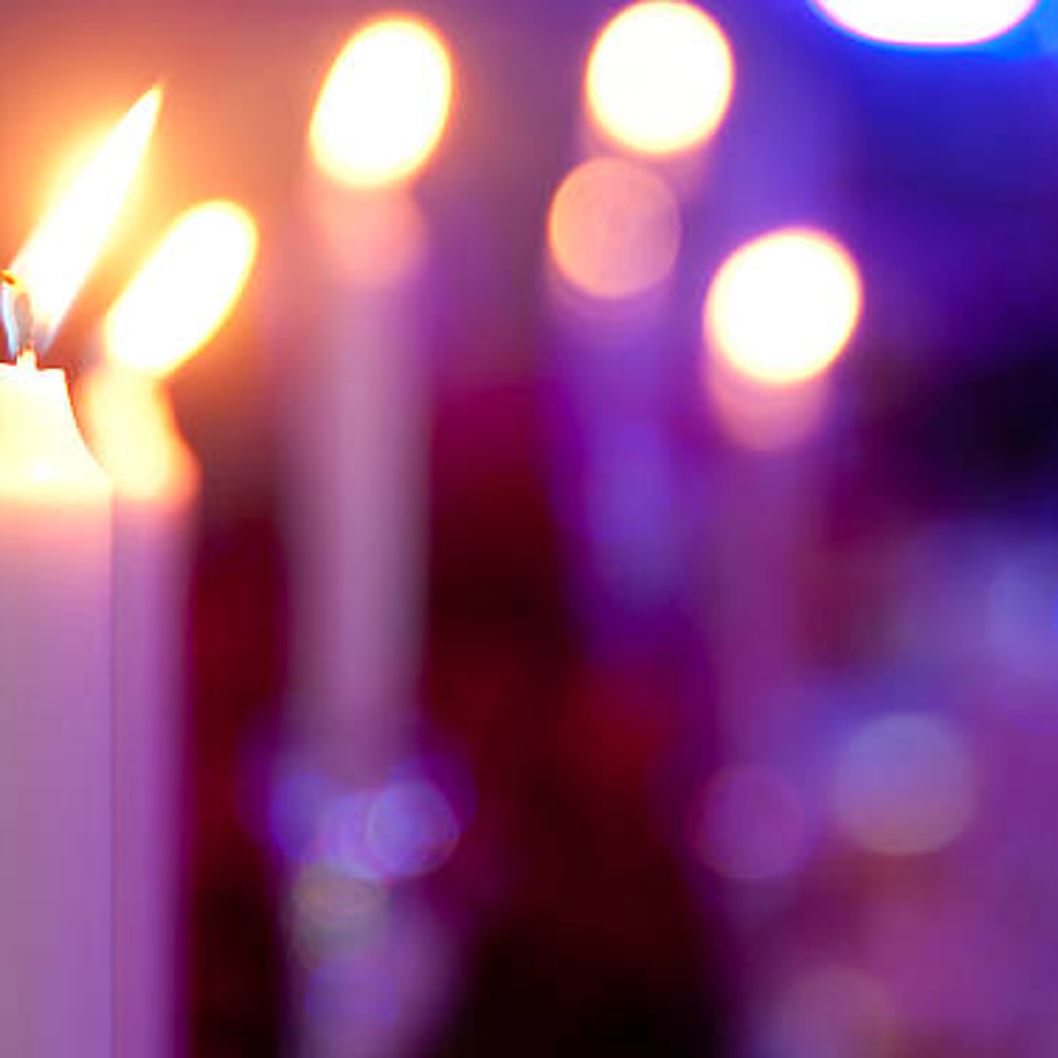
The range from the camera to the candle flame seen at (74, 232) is 14.1 inches.
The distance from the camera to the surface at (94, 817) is 12.7 inches.
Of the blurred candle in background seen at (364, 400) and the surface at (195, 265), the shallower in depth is the surface at (195, 265).
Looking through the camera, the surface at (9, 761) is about 12.6 inches away.
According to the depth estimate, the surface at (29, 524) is 12.6 inches from the camera.
